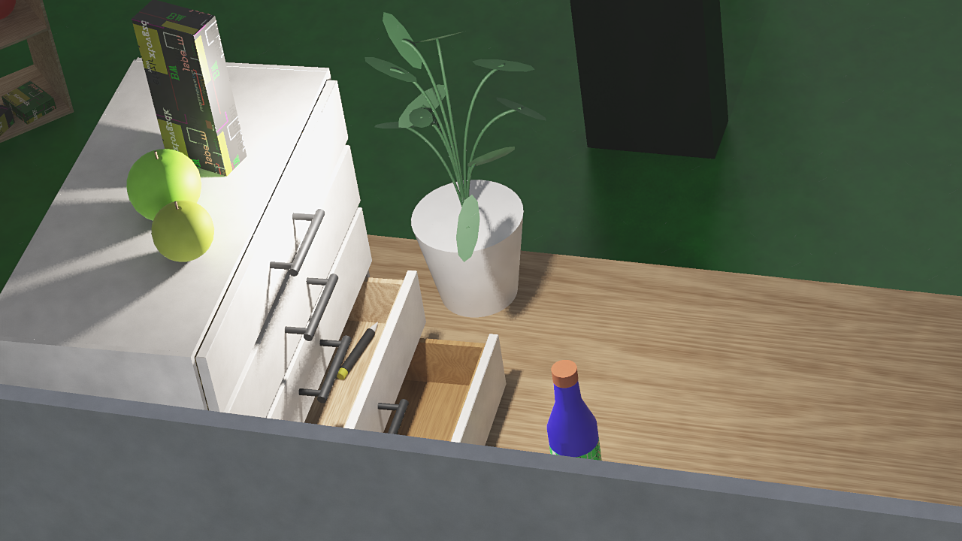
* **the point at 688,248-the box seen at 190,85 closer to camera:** box seen at 190,85
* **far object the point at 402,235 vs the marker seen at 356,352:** point at 402,235
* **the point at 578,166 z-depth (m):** 4.7
